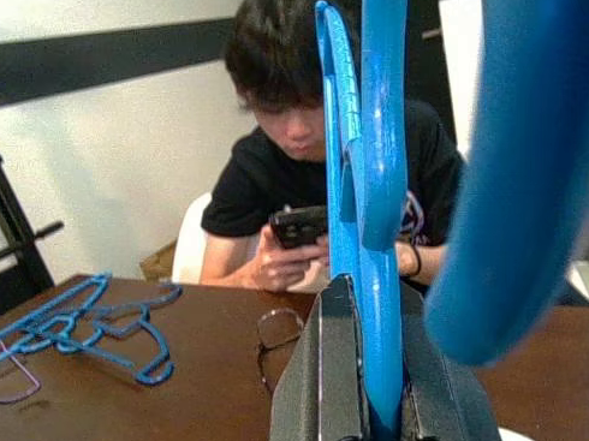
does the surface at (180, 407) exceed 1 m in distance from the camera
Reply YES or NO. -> NO
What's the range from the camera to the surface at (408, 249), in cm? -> 69.0 cm
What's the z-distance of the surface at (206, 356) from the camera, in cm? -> 56.0 cm
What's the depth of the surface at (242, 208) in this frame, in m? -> 0.877 m
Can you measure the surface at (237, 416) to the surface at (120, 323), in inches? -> 12.3 in
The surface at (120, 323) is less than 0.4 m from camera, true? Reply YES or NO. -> NO
